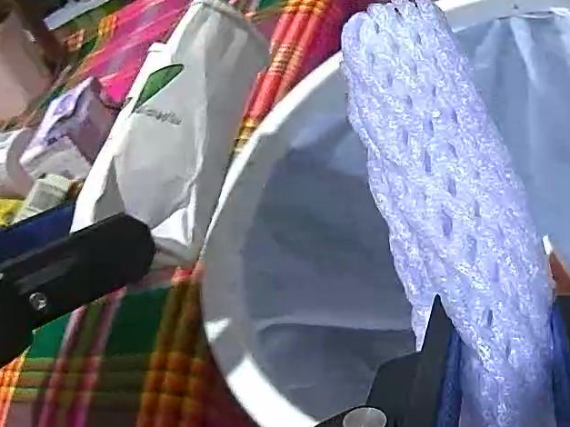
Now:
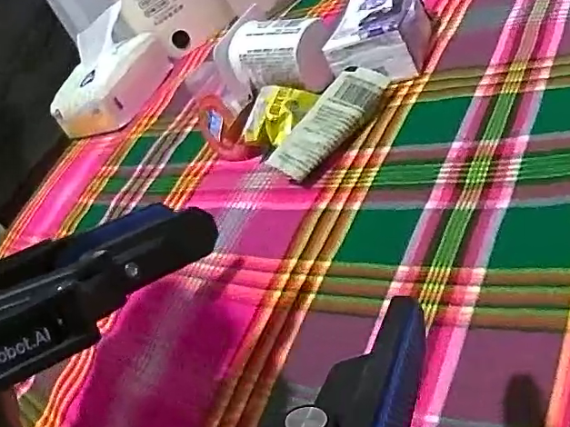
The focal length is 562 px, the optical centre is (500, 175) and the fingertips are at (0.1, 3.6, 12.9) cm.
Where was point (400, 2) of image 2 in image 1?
[79, 104]
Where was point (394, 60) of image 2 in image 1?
[72, 162]
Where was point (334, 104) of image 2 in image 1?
[29, 213]
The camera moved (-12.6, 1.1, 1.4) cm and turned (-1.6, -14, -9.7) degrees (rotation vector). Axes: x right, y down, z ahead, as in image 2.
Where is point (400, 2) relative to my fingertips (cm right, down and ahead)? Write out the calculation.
Same point in image 1: (79, 104)
Lens distortion: too large to triangulate
Estimated depth: about 33.3 cm
Right of the camera: about -6.2 cm
Down from the camera: about -10.8 cm
Offset = (right, down, depth) - fingertips = (-6.2, -10.8, 33.3) - (0.1, 3.6, 12.9) = (-6.3, -14.4, 20.4) cm
Is that point where the fingertips would close? no
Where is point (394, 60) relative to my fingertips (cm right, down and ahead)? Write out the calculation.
Same point in image 1: (72, 162)
Lens distortion: too large to triangulate
Estimated depth: about 32.0 cm
Right of the camera: about -6.2 cm
Down from the camera: about -6.7 cm
Offset = (right, down, depth) - fingertips = (-6.2, -6.7, 32.0) - (0.1, 3.6, 12.9) = (-6.3, -10.3, 19.1) cm
Is that point where the fingertips would close? no
